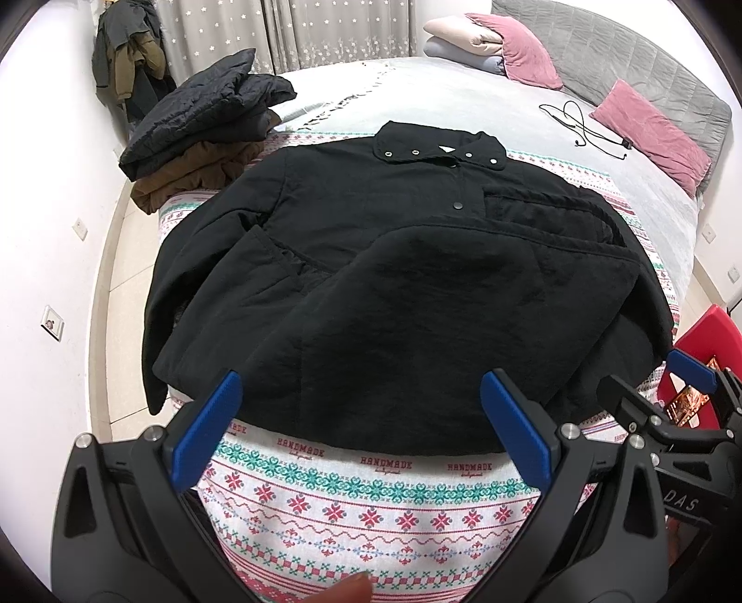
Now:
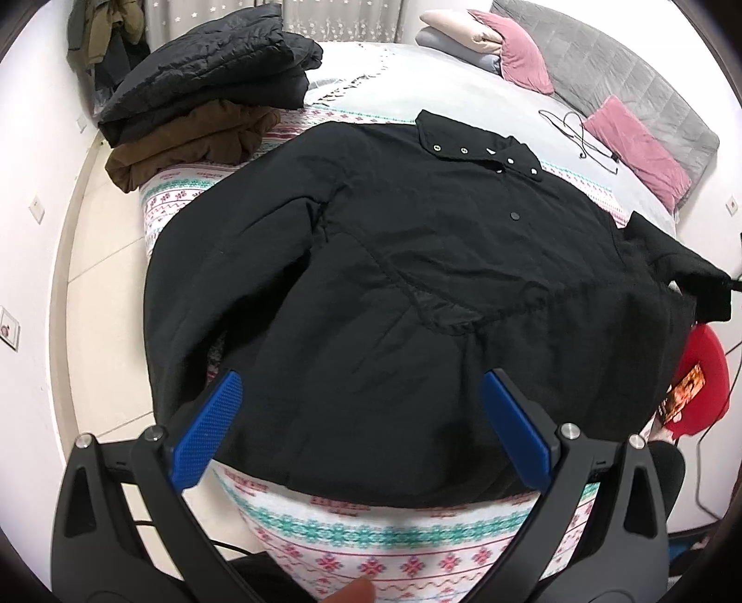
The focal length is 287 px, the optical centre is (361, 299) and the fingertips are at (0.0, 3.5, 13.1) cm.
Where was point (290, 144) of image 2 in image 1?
[251, 169]
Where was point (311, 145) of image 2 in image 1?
[262, 169]
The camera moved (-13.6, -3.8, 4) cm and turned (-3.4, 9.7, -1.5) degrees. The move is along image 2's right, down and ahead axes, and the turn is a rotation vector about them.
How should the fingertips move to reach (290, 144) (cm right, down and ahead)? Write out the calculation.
Match in image 1: (251, 169)
Lens distortion: too large to triangulate
Depth ≈ 27.7 cm
Right of the camera ≈ -7.9 cm
Down from the camera ≈ -17.2 cm
From the fingertips = (right, down, depth) - fingertips = (-7.9, -17.2, 27.7) - (0.0, 3.5, 13.1) = (-7.9, -20.7, 14.6) cm
If I closed now, would that point be between the fingertips? no
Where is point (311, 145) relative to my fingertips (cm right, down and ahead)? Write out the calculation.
Match in image 1: (262, 169)
Lens distortion: too large to triangulate
Depth ≈ 28.0 cm
Right of the camera ≈ -5.5 cm
Down from the camera ≈ -16.9 cm
From the fingertips = (right, down, depth) - fingertips = (-5.5, -16.9, 28.0) - (0.0, 3.5, 13.1) = (-5.5, -20.4, 14.9) cm
If I closed now, would that point be between the fingertips? no
